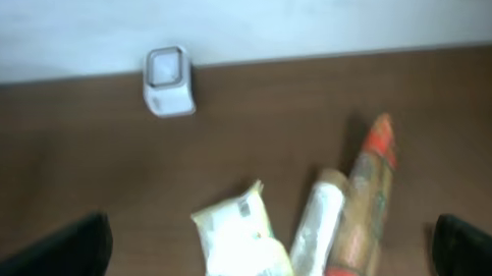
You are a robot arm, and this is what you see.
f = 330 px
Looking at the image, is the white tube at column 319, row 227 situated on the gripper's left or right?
Right.
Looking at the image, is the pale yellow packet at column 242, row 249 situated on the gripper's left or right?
Left.
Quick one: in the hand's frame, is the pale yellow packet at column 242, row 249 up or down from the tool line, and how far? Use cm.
Down 29.7 cm.
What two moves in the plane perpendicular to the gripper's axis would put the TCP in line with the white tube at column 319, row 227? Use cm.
Right 6.9 cm and down 28.2 cm.
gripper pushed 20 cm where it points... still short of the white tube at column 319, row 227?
Yes.
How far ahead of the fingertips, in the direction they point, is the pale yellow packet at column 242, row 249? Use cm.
About 26.6 cm.
